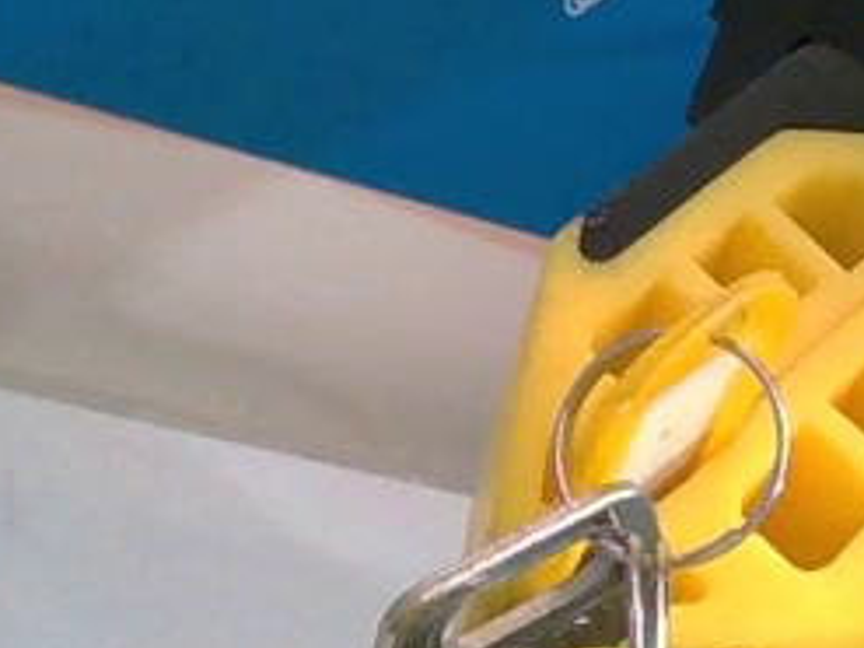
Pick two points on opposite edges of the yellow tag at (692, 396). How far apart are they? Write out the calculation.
Physical span ≈ 1.0 cm
Edges: (647, 350), (728, 432)
Span in pixels = √((728 − 647)² + (432 − 350)²) = 115 px
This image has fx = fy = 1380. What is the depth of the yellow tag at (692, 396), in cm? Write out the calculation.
Depth = focal length × physical span / span in pixels = 1380 × 1.0 / 115 = 12.0 cm
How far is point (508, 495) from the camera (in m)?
0.125
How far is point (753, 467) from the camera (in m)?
0.122
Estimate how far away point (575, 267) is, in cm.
13.2
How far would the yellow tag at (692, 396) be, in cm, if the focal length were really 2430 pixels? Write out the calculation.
Depth = focal length × physical span / span in pixels = 2430 × 1.0 / 115 = 21.1 cm
